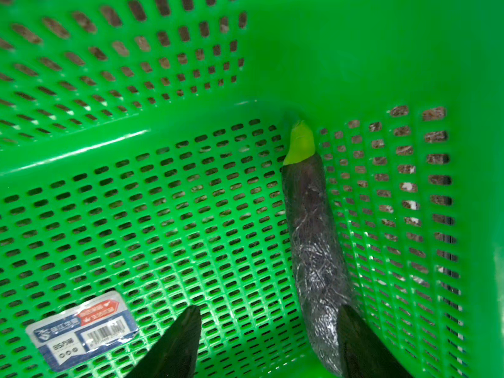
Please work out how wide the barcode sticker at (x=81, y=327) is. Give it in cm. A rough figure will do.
4 cm

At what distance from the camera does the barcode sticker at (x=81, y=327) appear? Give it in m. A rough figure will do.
0.14 m

